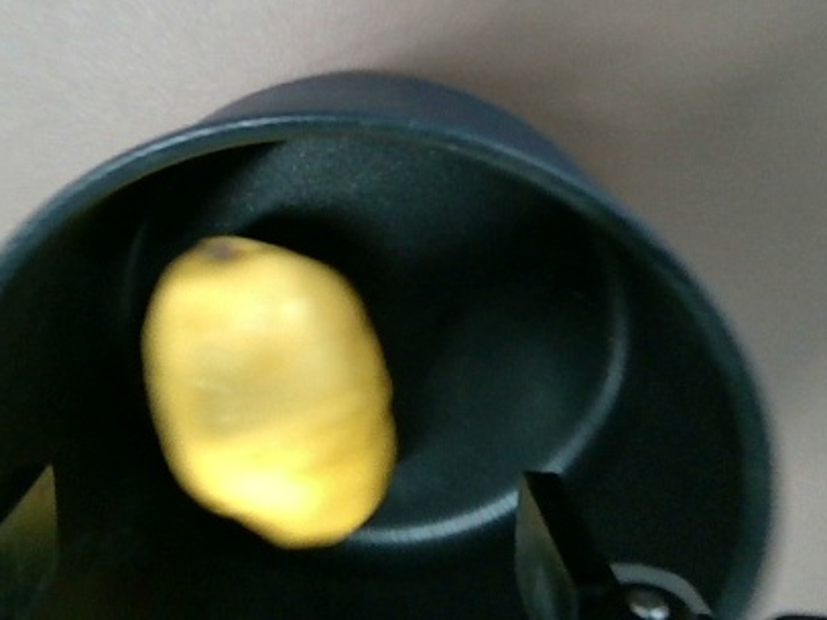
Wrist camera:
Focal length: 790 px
After a quarter turn to the left, which edge would the potato be closer to, the bottom or top?
bottom

If a caption for this image read 'the potato is on the left, the saucepan is on the right', would the caption contain an error?
no

